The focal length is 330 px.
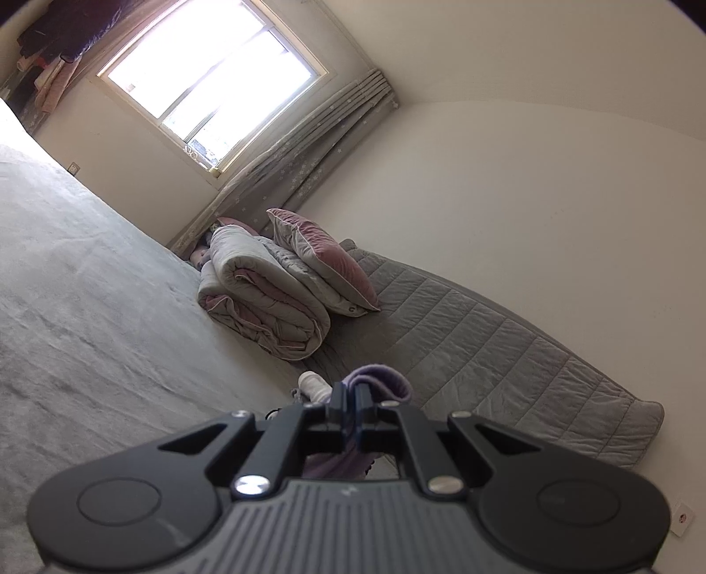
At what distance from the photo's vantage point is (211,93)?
2044 mm

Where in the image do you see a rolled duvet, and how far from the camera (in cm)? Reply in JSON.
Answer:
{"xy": [265, 305], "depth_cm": 114.2}

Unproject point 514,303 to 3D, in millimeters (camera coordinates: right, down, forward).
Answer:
(643, -28, 1167)

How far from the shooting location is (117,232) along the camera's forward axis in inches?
37.14

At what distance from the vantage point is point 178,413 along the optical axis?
0.45 m

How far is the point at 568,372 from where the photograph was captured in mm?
852

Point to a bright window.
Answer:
[212, 80]

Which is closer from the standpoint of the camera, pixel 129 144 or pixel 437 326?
pixel 437 326

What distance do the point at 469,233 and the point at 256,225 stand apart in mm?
1728

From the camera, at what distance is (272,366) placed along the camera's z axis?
3.426 ft

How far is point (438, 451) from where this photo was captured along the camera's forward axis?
7.3 cm

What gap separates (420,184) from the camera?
1891 mm

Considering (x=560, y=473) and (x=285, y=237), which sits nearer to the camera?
(x=560, y=473)

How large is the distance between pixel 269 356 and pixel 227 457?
108.1cm

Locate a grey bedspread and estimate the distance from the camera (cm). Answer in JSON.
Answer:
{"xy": [88, 287], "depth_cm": 50.8}

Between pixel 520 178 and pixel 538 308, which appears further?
pixel 520 178

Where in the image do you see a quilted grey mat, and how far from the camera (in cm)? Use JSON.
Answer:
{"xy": [486, 336], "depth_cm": 109.0}

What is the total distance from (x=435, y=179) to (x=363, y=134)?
1.22 meters

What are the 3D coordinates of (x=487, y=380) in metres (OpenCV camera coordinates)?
(0.446, 0.223, 0.979)

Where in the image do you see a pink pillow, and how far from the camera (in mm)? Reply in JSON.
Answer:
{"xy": [322, 261], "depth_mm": 1168}

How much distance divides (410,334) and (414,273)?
0.34m

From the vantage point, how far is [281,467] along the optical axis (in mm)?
66
